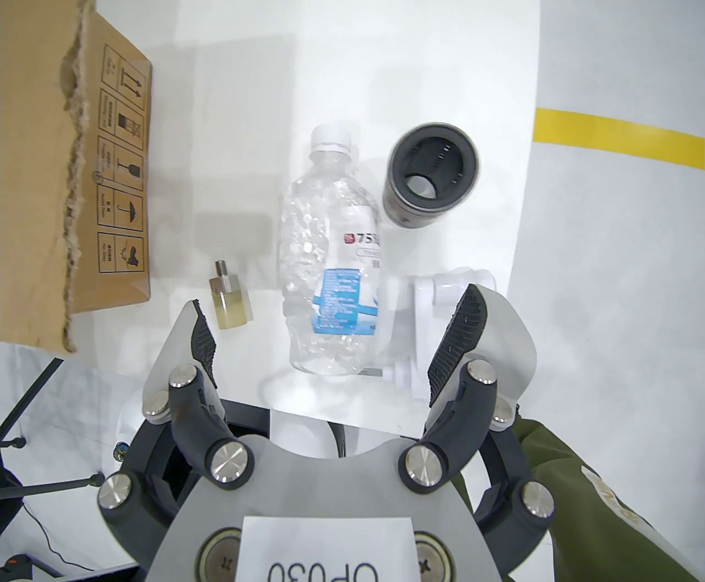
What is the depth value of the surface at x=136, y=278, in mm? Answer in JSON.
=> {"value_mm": 246}
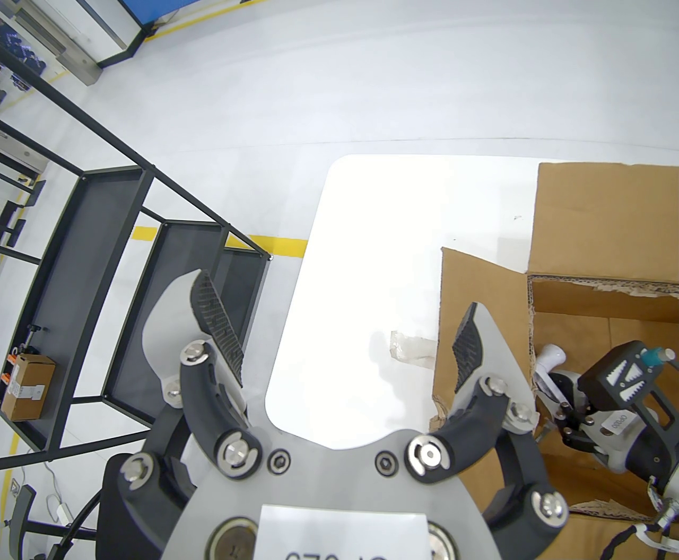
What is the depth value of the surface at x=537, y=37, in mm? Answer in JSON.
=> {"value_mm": 1224}
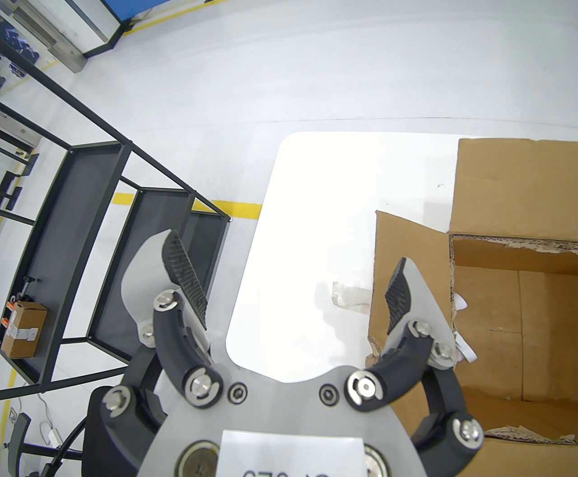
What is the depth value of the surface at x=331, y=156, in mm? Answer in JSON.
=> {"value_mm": 532}
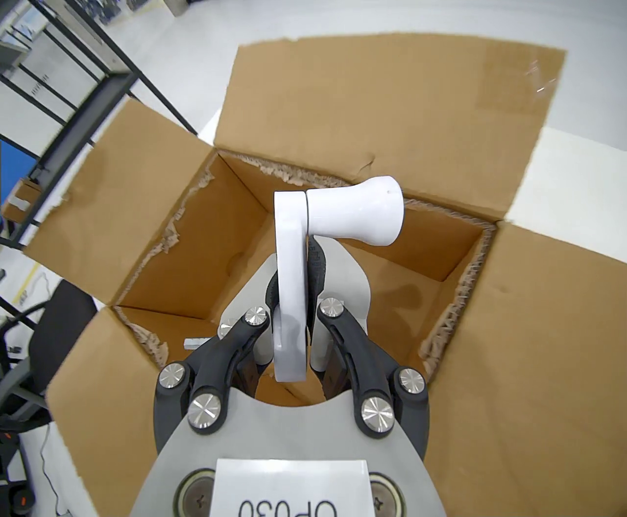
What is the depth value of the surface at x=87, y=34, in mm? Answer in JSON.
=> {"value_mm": 2396}
